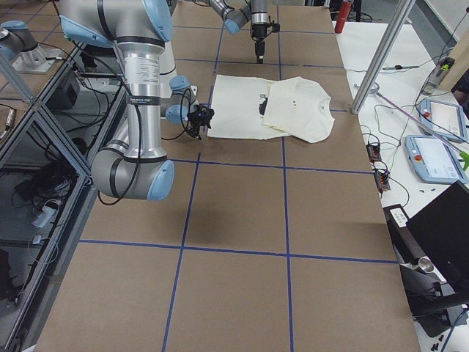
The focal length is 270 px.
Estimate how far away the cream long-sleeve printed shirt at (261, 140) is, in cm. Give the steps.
True size ~ 51.1 cm
Edge pixels: (209, 136), (313, 143)
Size in the image = sqrt((313 - 209)**2 + (143 - 136)**2) = 104 px
Depth = focal length * true size / size in the image = 270 * 51.1 / 104 = 132.7 cm
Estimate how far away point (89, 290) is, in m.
0.937
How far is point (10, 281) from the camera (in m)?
1.630
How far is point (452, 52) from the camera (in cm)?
160.7
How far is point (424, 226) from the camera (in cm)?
93.9
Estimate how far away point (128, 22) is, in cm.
62.3
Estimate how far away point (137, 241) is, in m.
1.036
